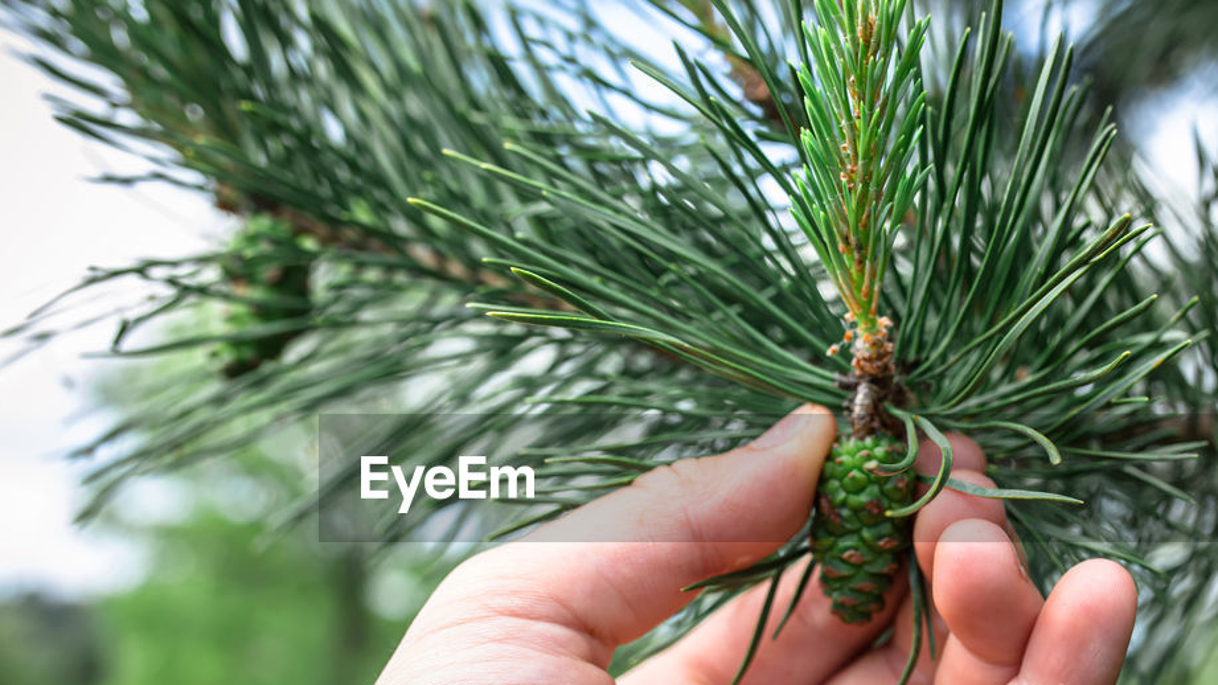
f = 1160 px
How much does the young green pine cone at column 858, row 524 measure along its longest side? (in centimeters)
3.4cm
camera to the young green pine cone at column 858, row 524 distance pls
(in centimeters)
21.1cm
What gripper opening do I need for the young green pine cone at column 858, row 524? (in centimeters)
1.8cm
